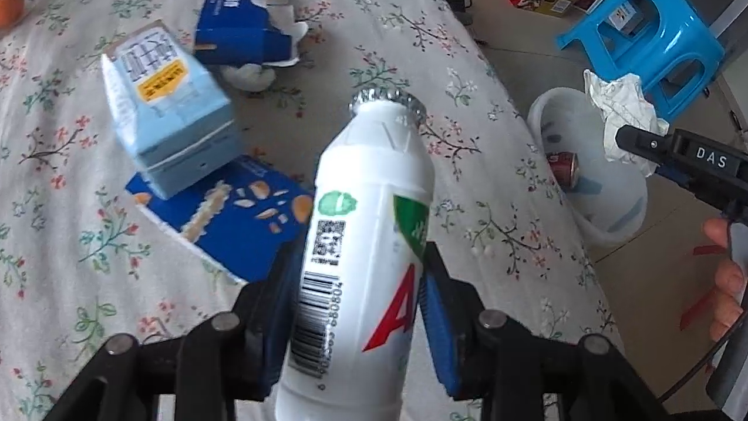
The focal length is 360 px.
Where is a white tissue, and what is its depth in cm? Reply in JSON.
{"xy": [622, 104], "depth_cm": 21.8}
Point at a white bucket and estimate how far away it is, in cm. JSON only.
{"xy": [609, 194], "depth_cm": 38.4}
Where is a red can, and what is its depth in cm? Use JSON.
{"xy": [563, 162], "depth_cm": 41.3}
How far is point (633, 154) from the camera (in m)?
0.208
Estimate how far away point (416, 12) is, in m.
0.324
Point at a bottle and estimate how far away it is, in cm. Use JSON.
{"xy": [339, 404], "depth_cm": 7.7}
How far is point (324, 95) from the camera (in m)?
0.250
